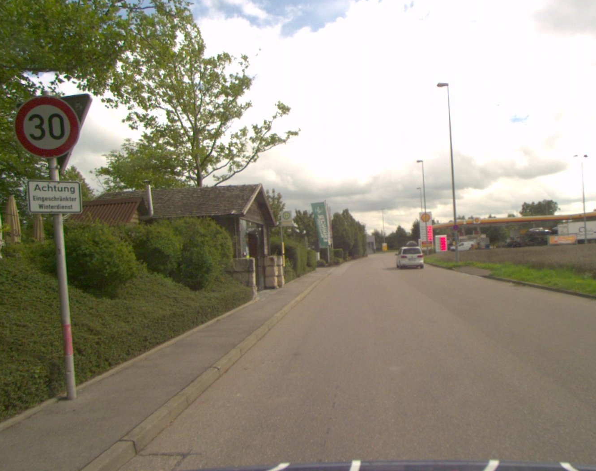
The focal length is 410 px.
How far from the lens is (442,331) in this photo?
7.43 m

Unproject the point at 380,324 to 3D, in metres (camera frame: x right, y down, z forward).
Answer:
(1.84, 1.93, 8.60)

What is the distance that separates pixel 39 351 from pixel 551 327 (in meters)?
8.01

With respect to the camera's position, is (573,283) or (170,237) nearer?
(170,237)

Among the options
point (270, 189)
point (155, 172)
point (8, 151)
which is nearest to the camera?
point (8, 151)

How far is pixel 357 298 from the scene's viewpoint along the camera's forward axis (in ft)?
43.5

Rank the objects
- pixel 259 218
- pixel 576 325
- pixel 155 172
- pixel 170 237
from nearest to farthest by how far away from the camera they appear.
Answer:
pixel 576 325 → pixel 170 237 → pixel 259 218 → pixel 155 172

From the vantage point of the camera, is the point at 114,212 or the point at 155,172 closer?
the point at 114,212

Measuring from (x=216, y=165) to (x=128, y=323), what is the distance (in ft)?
74.4

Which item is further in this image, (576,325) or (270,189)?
(270,189)

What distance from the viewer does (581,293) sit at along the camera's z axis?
1052cm

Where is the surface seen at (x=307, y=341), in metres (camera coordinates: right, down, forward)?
(0.22, 2.00, 7.60)

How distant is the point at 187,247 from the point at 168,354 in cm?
310

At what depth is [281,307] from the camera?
1154 cm

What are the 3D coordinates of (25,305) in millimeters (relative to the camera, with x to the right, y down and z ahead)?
(-3189, 851, 5375)

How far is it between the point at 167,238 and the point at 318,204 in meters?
33.6

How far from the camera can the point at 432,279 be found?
18768 mm

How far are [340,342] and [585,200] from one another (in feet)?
186

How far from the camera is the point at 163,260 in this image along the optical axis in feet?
27.8

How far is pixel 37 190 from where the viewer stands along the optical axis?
2554cm

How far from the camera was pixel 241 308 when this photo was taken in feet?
36.0

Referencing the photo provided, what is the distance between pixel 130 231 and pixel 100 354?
482 cm

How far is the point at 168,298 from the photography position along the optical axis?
804 centimetres
